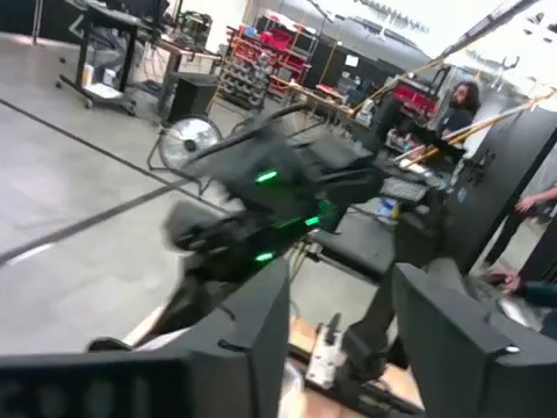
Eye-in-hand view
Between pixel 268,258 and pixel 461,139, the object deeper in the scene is pixel 461,139.
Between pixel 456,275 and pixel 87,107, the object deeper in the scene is pixel 87,107.
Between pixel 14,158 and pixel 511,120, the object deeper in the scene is pixel 14,158.
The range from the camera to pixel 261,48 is 511.2 centimeters.
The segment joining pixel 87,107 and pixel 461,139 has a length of 399.0 centimeters.
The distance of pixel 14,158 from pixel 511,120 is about 304.0 centimeters.
